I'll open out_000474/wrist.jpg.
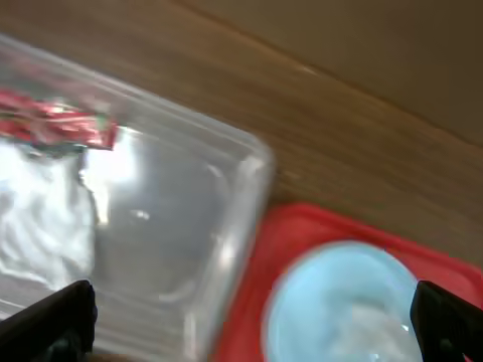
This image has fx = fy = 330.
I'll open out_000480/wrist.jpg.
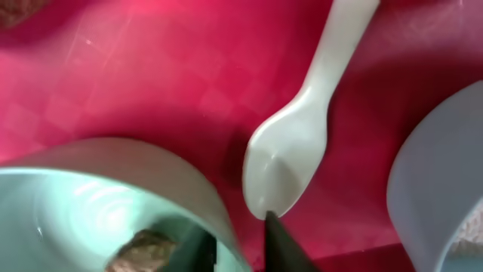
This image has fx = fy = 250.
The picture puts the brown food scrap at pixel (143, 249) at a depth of 101 millimetres.
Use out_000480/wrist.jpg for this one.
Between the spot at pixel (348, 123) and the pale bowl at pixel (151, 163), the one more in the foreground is the pale bowl at pixel (151, 163).
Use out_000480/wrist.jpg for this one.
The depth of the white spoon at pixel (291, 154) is 105 millimetres.
